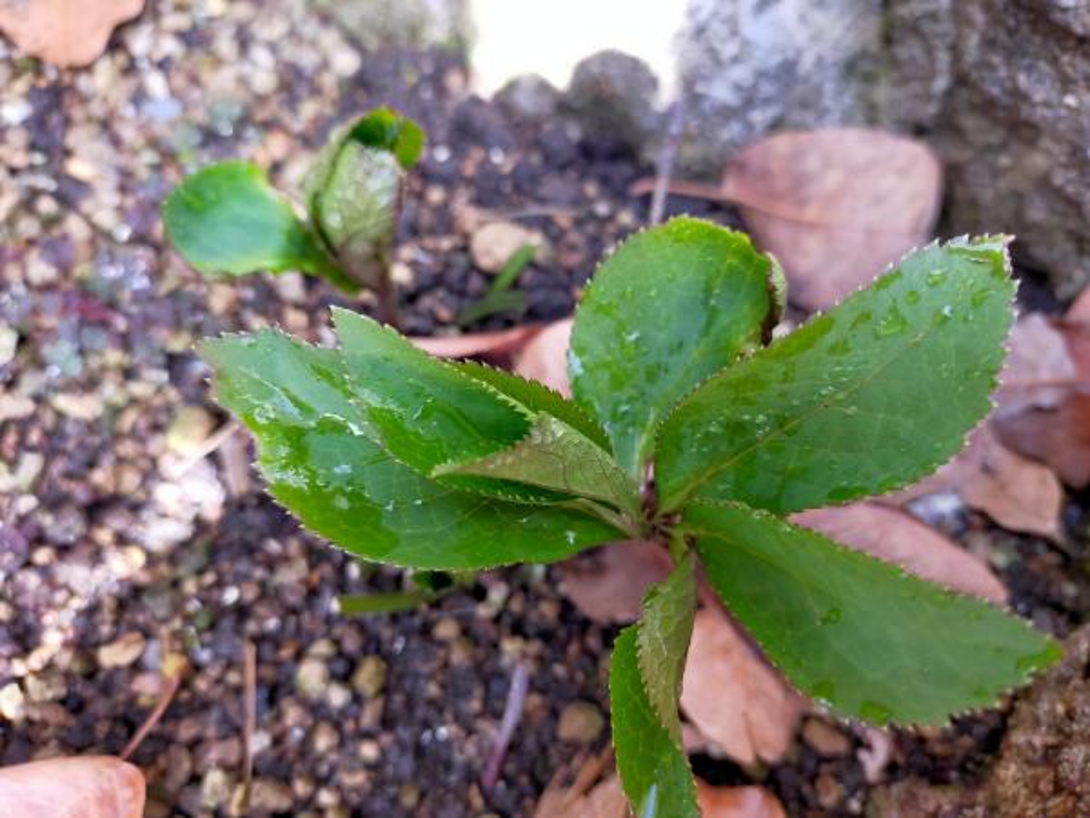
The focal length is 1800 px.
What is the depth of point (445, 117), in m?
0.399
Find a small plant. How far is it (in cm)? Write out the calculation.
Position in the image: (676, 466)
Endpoints: (218, 393), (1054, 648)
Size in the image = √((1054 − 218)² + (648 − 393)²) = 874 px
True size ≈ 14.2 cm
Distance = focal length × true size / size in the image = 1800 × 14.2 / 874 = 29.2 cm
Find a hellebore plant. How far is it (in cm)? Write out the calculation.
Position in the image: (333, 202)
Endpoints: (171, 240), (400, 189)
Size in the image = √((400 − 171)² + (240 − 189)²) = 235 px
True size ≈ 4.5 cm
Distance = focal length × true size / size in the image = 1800 × 4.5 / 235 = 34.5 cm
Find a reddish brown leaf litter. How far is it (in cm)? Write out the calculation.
Position in the image: (831, 204)
Endpoints: (634, 189), (936, 204)
Size in the image = √((936 − 634)² + (204 − 189)²) = 302 px
True size ≈ 6.5 cm
Distance = focal length × true size / size in the image = 1800 × 6.5 / 302 = 38.7 cm
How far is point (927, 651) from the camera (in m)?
0.278
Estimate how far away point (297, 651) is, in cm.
34.2
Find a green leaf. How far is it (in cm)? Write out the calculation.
Position in the image: (369, 477)
Endpoints: (202, 353), (551, 560)
Size in the image = √((551 − 202)² + (560 − 353)²) = 406 px
True size ≈ 6.6 cm
Distance = focal length × true size / size in the image = 1800 × 6.6 / 406 = 29.3 cm
